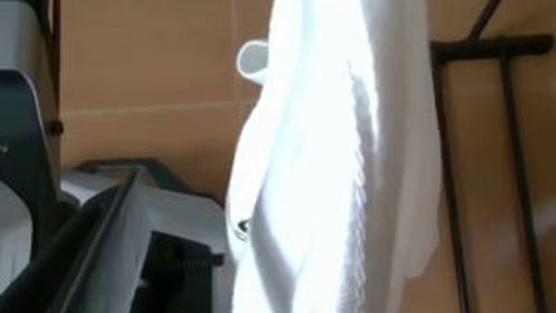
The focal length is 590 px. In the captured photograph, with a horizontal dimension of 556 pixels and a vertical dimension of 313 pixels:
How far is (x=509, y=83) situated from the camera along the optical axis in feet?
4.107

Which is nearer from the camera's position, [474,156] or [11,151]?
[11,151]

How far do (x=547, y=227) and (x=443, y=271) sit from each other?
236 mm

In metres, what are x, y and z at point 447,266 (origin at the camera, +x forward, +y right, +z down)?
(1.177, 0.351, 0.227)

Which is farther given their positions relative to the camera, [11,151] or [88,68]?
[88,68]

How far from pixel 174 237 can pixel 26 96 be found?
624 mm

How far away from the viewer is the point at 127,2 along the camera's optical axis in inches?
54.67

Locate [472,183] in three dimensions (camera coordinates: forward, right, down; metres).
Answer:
(1.209, 0.410, 0.059)

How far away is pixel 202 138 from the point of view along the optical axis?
4.237ft

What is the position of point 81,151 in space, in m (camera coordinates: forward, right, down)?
(1.296, -0.416, -0.007)

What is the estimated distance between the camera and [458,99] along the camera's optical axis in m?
1.259

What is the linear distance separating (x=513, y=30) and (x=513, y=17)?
0.030 m

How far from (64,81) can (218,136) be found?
0.361 m

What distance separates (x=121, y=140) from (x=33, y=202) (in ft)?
3.030

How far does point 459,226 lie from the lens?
118.7cm

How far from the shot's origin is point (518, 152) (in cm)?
120.7

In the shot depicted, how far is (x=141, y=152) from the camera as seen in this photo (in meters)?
1.289

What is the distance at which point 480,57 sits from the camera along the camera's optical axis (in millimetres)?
1277

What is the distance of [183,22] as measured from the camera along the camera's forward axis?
4.489 feet

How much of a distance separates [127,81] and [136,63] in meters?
0.046
